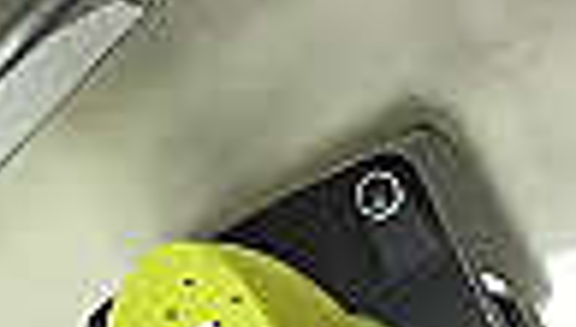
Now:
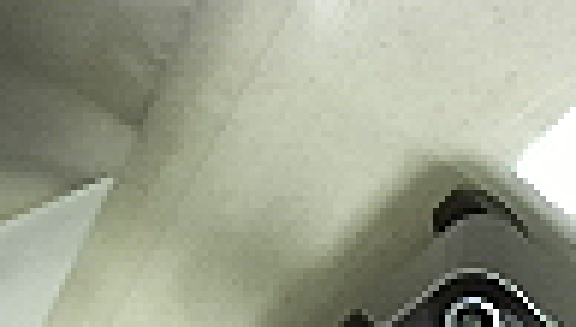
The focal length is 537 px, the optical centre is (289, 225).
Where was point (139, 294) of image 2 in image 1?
[117, 141]
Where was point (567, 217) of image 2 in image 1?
[511, 194]
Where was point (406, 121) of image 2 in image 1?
[410, 58]
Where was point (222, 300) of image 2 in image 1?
[186, 171]
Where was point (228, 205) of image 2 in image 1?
[228, 83]
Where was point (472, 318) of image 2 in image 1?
[379, 190]
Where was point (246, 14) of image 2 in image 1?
out of view
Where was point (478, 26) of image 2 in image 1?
out of view
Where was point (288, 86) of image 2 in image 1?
out of view
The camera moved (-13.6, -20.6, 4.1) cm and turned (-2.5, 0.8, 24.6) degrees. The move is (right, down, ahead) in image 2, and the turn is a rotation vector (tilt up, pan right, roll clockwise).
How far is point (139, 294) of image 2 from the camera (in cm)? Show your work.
In image 1: (117, 141)
Lens distortion: small
With the camera's turn undone = (117, 141) rotated by (2.5, -0.8, -24.6) degrees = (84, 199)
Disparity in y = 199 - 294 = -95 px
Pixels from centre = 199 - 225 = -26 px
Depth = (focal length * move down - pixels from centre * move ahead) / disparity = (537 * (-20.6) - (-26) * 4.1) / (-95) = (-11062.2 - (-106.6)) / (-95) = -10955.6 / (-95) = 115.3 cm
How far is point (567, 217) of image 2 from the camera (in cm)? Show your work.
In image 1: (511, 194)
Lens distortion: small
With the camera's turn undone = (511, 194) rotated by (2.5, -0.8, -24.6) degrees = (466, 83)
Disparity in y = 83 - 217 = -134 px
Pixels from centre = 83 - 225 = -142 px
Depth = (focal length * move down - pixels from centre * move ahead) / disparity = (537 * (-20.6) - (-142) * 4.1) / (-134) = (-11062.2 - (-582.2)) / (-134) = -10480 / (-134) = 78.2 cm
